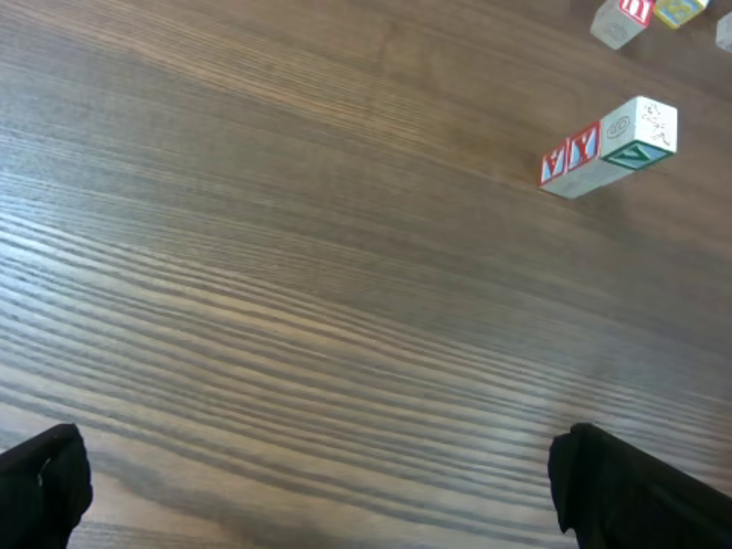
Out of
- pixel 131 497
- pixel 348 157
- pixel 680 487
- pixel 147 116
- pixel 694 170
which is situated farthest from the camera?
pixel 694 170

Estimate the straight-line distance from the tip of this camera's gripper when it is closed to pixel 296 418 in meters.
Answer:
0.209

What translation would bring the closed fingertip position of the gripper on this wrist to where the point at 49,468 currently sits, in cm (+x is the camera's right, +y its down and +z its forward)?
(-4.5, -0.1, -1.5)

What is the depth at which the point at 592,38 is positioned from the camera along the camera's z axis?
437 millimetres

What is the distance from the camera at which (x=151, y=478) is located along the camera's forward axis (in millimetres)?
263

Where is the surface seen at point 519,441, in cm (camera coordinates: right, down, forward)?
(10.2, 11.2, 33.9)

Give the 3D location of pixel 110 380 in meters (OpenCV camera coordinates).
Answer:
(-0.143, 0.059, 0.266)

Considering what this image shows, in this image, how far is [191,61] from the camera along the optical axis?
12.54 inches

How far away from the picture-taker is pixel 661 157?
0.320 metres

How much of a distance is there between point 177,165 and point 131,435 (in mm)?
163

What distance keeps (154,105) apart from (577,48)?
1.134 ft

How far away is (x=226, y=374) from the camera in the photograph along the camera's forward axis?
0.940 feet

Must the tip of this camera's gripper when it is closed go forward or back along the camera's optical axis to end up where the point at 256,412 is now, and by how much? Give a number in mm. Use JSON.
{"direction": "forward", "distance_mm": 193}

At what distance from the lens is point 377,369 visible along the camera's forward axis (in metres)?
0.317

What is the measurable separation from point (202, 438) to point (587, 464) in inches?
9.24

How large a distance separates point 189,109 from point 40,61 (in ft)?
0.304

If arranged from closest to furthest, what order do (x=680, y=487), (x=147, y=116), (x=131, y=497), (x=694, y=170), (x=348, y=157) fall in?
1. (x=680, y=487)
2. (x=131, y=497)
3. (x=147, y=116)
4. (x=348, y=157)
5. (x=694, y=170)

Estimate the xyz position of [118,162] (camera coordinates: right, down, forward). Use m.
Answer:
(-0.152, -0.069, 0.291)

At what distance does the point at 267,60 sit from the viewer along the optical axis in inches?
13.25

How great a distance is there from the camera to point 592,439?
0.300 feet

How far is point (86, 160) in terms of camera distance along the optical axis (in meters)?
0.285

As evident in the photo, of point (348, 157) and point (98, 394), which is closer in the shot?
point (98, 394)

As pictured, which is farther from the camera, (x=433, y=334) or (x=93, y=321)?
(x=433, y=334)

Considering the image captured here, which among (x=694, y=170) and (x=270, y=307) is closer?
(x=270, y=307)

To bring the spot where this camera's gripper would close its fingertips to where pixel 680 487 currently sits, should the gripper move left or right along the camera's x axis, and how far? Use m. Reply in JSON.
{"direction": "right", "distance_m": 0.052}

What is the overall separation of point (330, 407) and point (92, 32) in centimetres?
28.1

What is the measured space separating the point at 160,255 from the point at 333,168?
126mm
